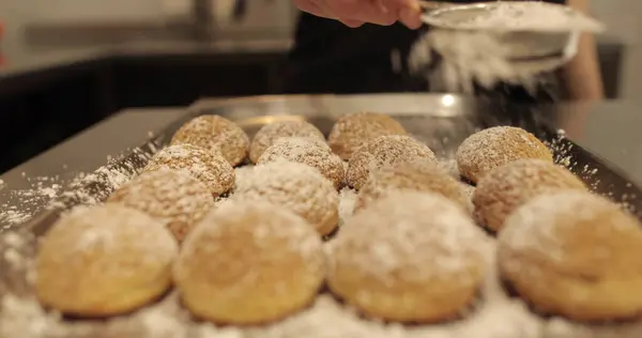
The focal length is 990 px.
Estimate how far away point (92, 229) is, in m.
0.46
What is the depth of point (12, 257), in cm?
46.5
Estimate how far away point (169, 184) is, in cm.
51.8
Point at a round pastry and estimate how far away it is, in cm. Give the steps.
Location: (409, 259)
Edges: (329, 264), (485, 251)
Span in the image = sqrt((485 - 329)**2 + (264 - 251)**2) = 157 px
True span ~ 7.0 cm
Depth = focal length * true span / span in the image = 990 * 7.0 / 157 = 44.1 cm
